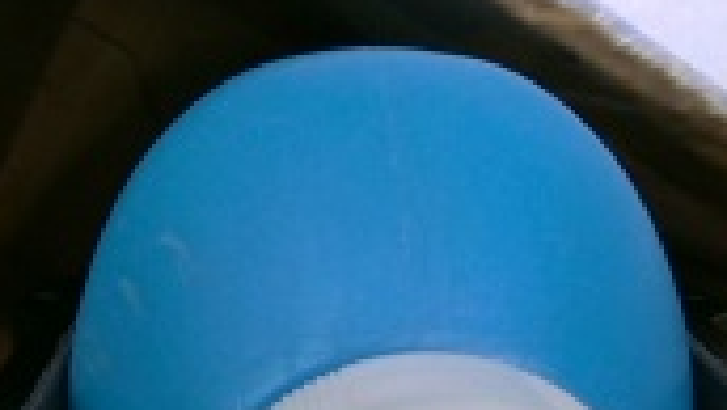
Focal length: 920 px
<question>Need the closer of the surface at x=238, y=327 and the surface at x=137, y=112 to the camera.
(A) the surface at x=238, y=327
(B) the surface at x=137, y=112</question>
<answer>A</answer>
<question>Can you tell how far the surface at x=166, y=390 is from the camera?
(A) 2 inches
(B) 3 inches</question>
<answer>B</answer>
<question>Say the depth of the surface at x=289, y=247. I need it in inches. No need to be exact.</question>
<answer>3 inches</answer>
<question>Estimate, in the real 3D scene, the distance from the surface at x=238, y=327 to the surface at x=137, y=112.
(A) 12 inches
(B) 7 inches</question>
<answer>B</answer>
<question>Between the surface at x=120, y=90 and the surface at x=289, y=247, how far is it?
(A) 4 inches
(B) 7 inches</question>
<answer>B</answer>
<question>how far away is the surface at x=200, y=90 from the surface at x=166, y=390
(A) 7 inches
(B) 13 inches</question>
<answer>A</answer>
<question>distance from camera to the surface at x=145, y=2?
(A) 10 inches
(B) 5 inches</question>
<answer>A</answer>
